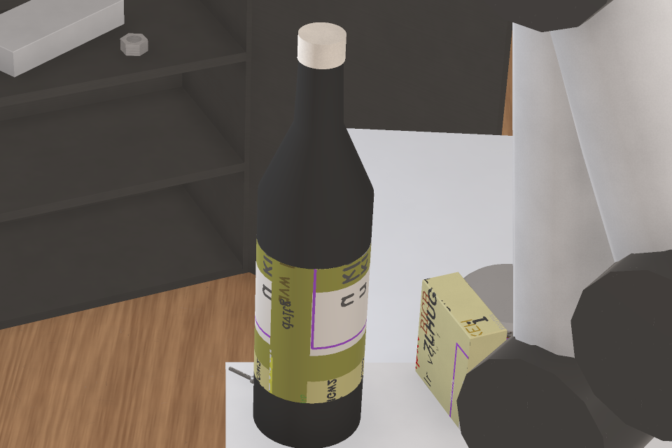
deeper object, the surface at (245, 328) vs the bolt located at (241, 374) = surface at (245, 328)
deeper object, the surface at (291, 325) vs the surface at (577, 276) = surface at (291, 325)
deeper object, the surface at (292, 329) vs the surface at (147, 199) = surface at (147, 199)
